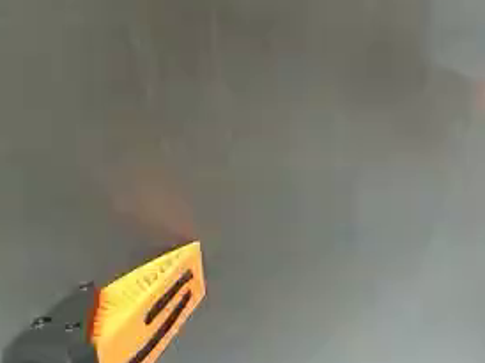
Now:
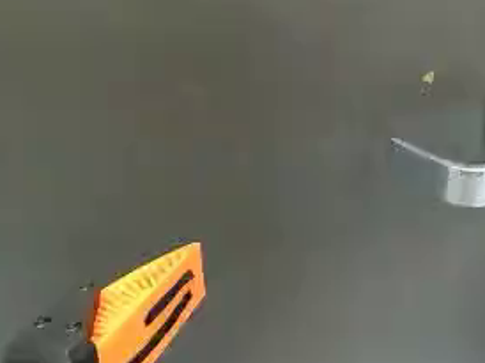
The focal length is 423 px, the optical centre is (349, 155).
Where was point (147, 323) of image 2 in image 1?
on the gripper
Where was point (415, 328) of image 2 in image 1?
[438, 310]
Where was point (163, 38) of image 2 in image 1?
out of view
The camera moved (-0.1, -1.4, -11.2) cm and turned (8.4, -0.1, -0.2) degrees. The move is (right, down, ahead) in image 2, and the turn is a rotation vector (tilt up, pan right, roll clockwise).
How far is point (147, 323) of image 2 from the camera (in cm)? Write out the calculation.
Same point in image 1: it moves with the camera, so can't triangulate
Depth by eye ≈ 14.4 cm
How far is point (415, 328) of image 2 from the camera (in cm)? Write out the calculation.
Same point in image 1: (438, 310)
Lens distortion: small
Corrected for the turn = (438, 310) rotated by (-8.4, 0.1, 0.2) degrees = (444, 385)
Disparity in y = 385 - 328 = 57 px
Pixels from centre = 385 - 155 = 230 px
Depth = (focal length * move down - pixels from centre * move ahead) / disparity = (423 * (-1.4) - 230 * (-11.2)) / 57 = (-592.2 - (-2576)) / 57 = 1983.8 / 57 = 34.8 cm
